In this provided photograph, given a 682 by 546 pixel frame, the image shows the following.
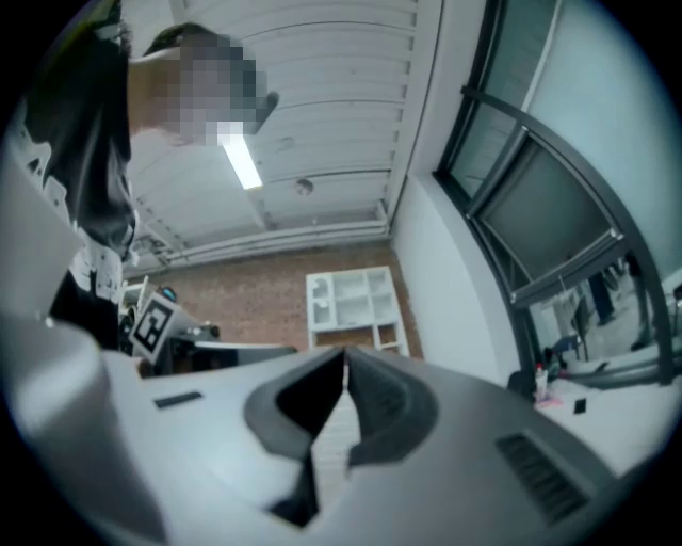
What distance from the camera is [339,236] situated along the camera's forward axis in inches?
88.18

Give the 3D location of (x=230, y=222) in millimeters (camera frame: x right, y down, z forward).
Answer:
(-1788, -716, 2127)

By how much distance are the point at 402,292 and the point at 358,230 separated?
41.45 inches

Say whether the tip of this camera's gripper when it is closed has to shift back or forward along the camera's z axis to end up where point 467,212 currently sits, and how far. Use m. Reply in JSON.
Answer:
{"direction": "forward", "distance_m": 1.068}

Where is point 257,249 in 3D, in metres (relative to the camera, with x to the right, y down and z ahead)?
(-1.339, -0.294, 2.238)

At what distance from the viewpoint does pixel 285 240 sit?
2.149m

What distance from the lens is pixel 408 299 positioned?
2.084 m

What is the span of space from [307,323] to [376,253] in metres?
1.421

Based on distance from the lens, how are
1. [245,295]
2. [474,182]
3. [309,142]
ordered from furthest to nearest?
[245,295]
[309,142]
[474,182]

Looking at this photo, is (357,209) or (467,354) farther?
(357,209)

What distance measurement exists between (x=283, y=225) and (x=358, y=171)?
1.416 metres

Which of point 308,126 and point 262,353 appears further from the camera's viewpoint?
point 308,126

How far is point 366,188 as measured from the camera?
80.66 inches

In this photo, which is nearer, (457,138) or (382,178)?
(457,138)

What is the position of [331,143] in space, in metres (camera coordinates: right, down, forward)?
(-0.147, -1.344, 1.462)

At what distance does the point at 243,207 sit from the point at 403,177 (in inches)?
85.00

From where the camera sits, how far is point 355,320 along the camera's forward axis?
1.889 meters

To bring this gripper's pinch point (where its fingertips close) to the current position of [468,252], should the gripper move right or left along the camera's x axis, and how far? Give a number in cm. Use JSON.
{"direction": "right", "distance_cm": 96.4}

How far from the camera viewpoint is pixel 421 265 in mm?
1704

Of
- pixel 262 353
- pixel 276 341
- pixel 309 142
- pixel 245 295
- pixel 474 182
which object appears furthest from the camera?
pixel 245 295

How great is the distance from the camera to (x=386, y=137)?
1.444 metres

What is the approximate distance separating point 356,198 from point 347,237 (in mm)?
572

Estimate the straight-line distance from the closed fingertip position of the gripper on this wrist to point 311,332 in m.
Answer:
1.671

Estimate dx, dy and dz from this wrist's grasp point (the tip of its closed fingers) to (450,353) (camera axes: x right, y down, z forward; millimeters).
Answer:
(974, 735, 1116)

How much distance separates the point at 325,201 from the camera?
2.149 m

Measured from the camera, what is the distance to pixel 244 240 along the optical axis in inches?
79.28

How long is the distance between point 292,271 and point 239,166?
148.7cm
